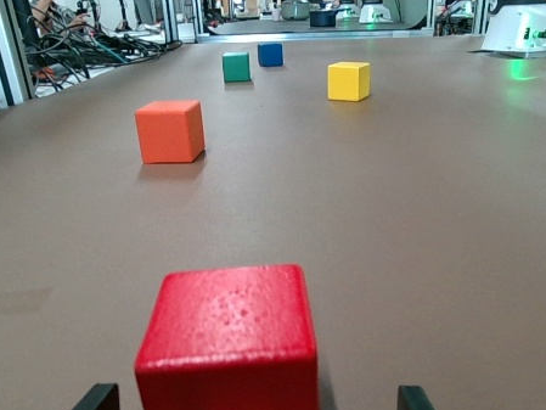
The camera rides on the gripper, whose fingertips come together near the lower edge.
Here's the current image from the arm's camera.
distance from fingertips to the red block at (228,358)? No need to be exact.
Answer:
about 4 cm
